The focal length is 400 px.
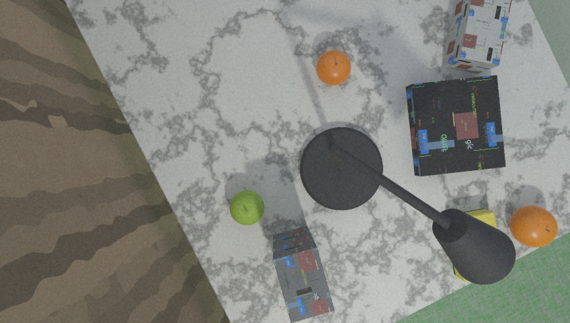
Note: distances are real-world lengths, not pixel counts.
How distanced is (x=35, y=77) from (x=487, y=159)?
2.346 feet

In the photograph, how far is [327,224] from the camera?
2.345ft

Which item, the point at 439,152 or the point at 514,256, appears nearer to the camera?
the point at 514,256

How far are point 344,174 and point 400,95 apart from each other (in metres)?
0.178

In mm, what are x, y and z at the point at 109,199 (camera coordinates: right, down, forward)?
(-252, 54, 565)

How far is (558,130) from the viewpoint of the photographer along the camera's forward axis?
2.375ft

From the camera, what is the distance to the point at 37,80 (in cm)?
53.2

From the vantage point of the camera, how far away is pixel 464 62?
26.15 inches

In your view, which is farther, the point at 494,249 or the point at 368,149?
the point at 368,149

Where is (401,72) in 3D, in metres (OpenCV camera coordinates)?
(0.211, -0.161, 0.713)

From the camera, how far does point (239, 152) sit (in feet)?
2.321

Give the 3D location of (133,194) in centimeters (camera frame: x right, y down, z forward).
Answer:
(-25.3, 5.4, 66.0)

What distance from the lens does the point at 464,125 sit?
686mm

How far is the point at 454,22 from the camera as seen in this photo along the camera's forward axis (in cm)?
69.7

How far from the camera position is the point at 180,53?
701 millimetres

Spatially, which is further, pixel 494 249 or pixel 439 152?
pixel 439 152

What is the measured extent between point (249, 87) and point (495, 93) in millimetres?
429

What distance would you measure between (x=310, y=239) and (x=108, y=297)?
28.8 cm

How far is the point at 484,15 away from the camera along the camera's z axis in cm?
64.4

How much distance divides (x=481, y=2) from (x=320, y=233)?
47.1 cm

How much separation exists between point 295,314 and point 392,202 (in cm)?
28.2
